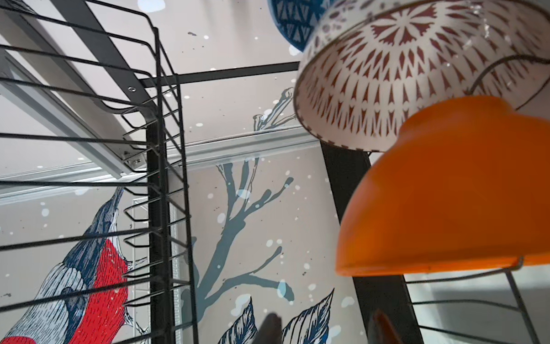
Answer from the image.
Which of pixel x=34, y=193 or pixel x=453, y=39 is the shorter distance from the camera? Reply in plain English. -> Pixel x=453, y=39, I think.
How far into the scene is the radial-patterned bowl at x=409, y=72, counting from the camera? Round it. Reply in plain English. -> About 17 cm.
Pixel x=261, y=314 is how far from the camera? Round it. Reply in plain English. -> 62 cm.
